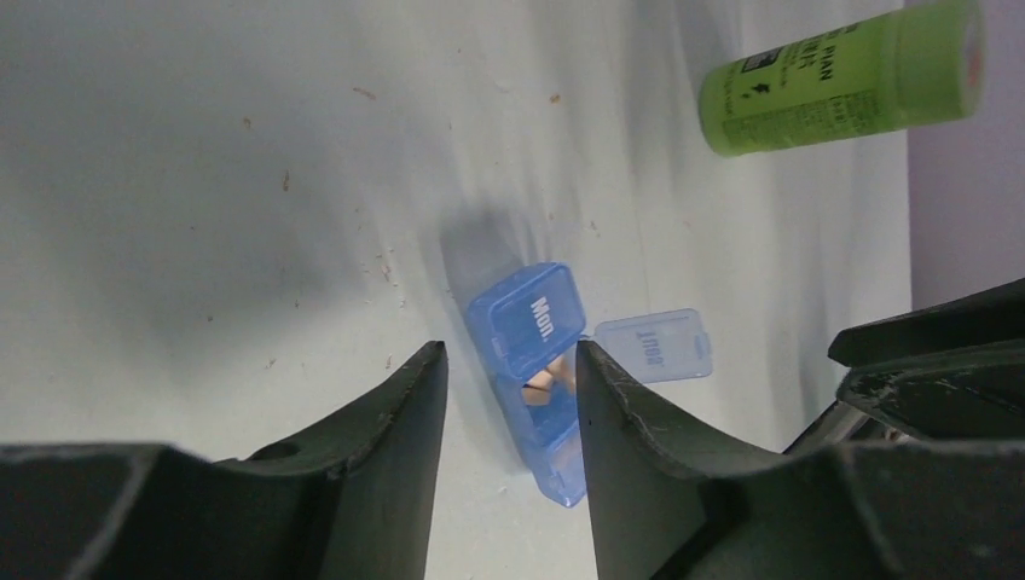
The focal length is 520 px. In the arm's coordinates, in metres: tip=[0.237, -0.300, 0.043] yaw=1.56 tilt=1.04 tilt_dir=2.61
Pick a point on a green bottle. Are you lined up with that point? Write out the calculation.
Green bottle: at (884, 75)
Going straight down, the gripper lands at: (439, 344)
Error right in the image ≈ 0.158 m
Error up in the image ≈ 0.105 m
Image right, in the arm's axes = (cos(yaw), sin(yaw)) = (cos(1.56), sin(1.56)) = (0.011, 1.000)
Image up, in the arm's axes = (-sin(yaw), cos(yaw)) = (-1.000, 0.011)
Move = error right × image right + error up × image up = 0.158 × (0.011, 1.000) + 0.105 × (-1.000, 0.011) = (-0.103, 0.159) m
Goal = tip + move = (0.237, -0.300) + (-0.103, 0.159) = (0.134, -0.141) m
Distance to move = √((-0.103)² + 0.159²) = 0.189 m
Lined up (within 0.02 m)? 0.189 ≥ 0.02, so no
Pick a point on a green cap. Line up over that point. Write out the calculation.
Green cap: at (940, 39)
Going straight down, the gripper lands at: (439, 344)
Error right in the image ≈ 0.162 m
Error up in the image ≈ 0.114 m
Image right, in the arm's axes = (cos(yaw), sin(yaw)) = (cos(1.56), sin(1.56)) = (0.011, 1.000)
Image up, in the arm's axes = (-sin(yaw), cos(yaw)) = (-1.000, 0.011)
Move = error right × image right + error up × image up = 0.162 × (0.011, 1.000) + 0.114 × (-1.000, 0.011) = (-0.112, 0.163) m
Goal = tip + move = (0.237, -0.300) + (-0.112, 0.163) = (0.125, -0.137) m
Distance to move = √((-0.112)² + 0.163²) = 0.198 m
Lined up already (within 0.02 m)? 0.198 ≥ 0.02, so no
